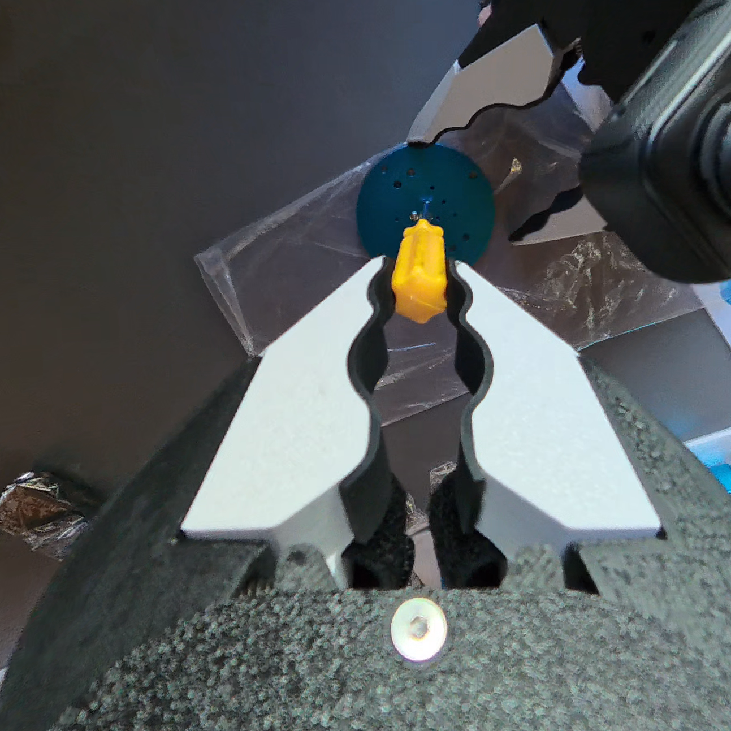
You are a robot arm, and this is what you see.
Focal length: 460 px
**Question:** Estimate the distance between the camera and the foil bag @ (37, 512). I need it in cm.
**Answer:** ~39 centimetres.

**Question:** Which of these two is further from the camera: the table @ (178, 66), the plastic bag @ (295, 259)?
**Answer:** The plastic bag.

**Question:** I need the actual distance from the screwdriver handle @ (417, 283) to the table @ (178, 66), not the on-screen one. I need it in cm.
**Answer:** ~20 centimetres.

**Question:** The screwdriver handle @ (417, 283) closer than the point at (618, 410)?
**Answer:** No.

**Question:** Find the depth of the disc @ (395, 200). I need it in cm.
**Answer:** ~25 centimetres.

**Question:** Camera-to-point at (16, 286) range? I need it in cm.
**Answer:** ~31 centimetres.

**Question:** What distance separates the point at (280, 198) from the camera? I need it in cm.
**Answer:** ~26 centimetres.

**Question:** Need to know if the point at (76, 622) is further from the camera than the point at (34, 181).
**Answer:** No.

